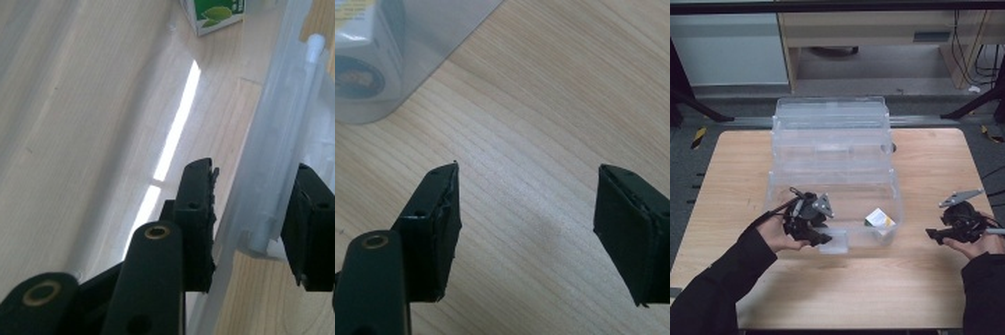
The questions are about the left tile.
Input: Check whether the distance from the camera to the spot at pixel (260, 34) exceeds 140 mm.
Output: yes
Input: Is the camera more than 89 mm away from the carton at (215, 16)?
Output: yes
Input: How much more distant from the viewpoint is the spot at pixel (196, 149) than the spot at pixel (226, 226)? No need to be exact. Answer in a sentence.
Output: The additional distance from the camera to the spot at pixel (196, 149), beyond the spot at pixel (226, 226), is 99 mm.
Input: Along the viewing direction, how far away is the spot at pixel (244, 221)? No need to be exact. Answer in a sentence.
Output: The depth of the spot at pixel (244, 221) is 81 mm.
Input: Is the spot at pixel (160, 235) more in the foreground than the spot at pixel (12, 207)?
Output: yes
Input: Compute the norm of the vector from the spot at pixel (160, 235) to the carton at (215, 16). No need to be exact. Answer in a sentence.
Output: As the crow flies, the spot at pixel (160, 235) to the carton at (215, 16) is 150 mm.
Input: Using depth, how far is the spot at pixel (98, 76) from the spot at pixel (226, 226)? No need to be exact. Answer in a sentence.
Output: The distance from the spot at pixel (98, 76) to the spot at pixel (226, 226) is 152 mm.
